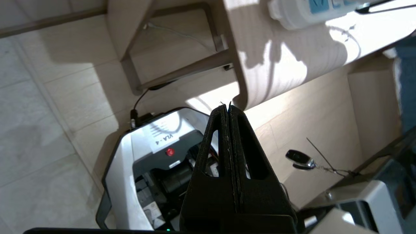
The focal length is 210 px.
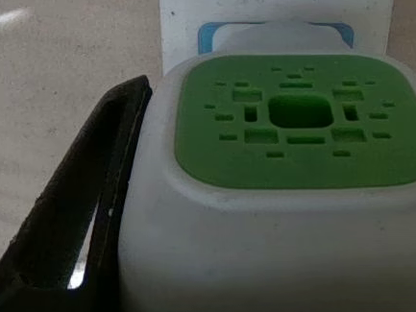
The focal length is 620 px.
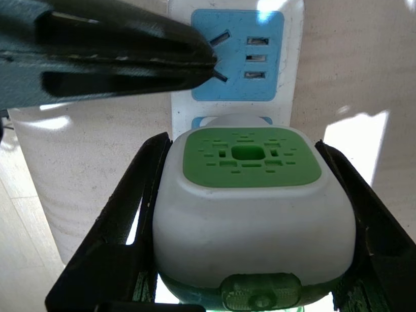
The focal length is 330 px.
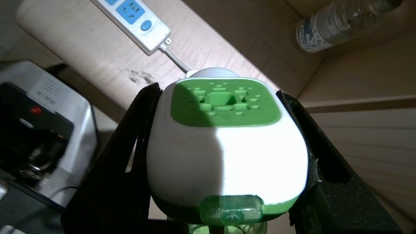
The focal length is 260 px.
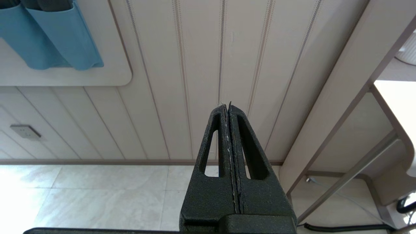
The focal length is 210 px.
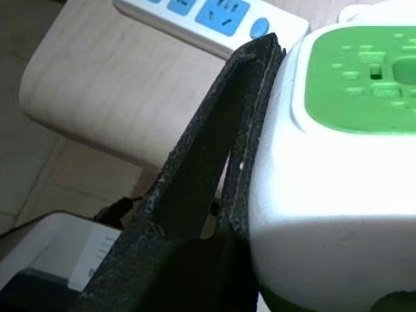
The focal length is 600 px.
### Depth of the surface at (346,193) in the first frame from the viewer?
311 millimetres

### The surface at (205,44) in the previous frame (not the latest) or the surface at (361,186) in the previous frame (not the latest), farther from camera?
the surface at (361,186) in the previous frame (not the latest)

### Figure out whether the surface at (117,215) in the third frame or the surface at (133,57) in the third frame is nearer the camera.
the surface at (117,215) in the third frame

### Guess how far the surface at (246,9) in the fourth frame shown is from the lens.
503 millimetres

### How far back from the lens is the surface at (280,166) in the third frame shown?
87 millimetres

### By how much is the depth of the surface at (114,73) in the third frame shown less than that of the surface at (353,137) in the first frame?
1768 millimetres

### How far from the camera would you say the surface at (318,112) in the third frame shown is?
171 millimetres

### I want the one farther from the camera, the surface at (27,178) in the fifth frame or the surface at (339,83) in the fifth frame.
the surface at (27,178) in the fifth frame

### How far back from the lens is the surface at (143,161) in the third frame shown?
104 millimetres

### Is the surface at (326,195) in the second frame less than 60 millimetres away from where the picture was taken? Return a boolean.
false

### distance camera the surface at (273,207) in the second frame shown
76 millimetres

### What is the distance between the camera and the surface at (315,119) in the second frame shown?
92 millimetres

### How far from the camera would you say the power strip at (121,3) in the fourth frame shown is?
399 millimetres

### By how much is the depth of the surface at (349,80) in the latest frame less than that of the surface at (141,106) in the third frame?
75 millimetres

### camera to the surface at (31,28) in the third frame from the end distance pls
392 millimetres

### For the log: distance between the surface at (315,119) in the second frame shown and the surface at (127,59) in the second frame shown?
90 millimetres

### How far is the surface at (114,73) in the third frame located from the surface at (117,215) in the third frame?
52 millimetres

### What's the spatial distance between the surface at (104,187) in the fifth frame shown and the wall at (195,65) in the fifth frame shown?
815 millimetres

